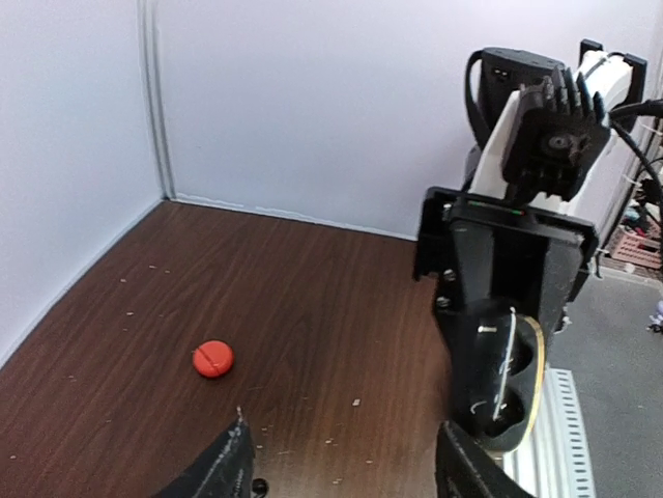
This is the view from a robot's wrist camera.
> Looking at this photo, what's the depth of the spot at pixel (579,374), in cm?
The spot at pixel (579,374) sits about 42.2 centimetres away.
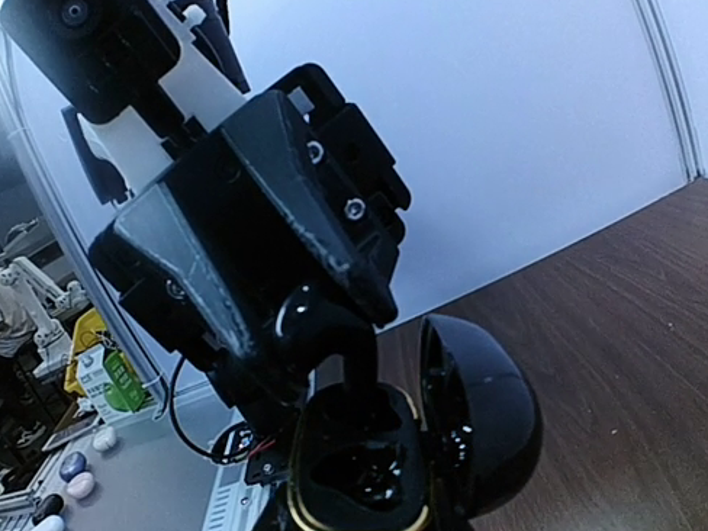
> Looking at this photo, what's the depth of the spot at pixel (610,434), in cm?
The spot at pixel (610,434) sits about 36.4 centimetres away.
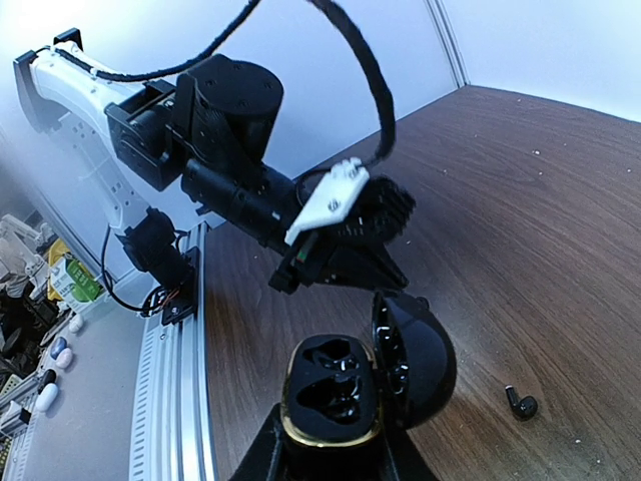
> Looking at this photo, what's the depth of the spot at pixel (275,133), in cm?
The spot at pixel (275,133) sits about 68.9 centimetres away.
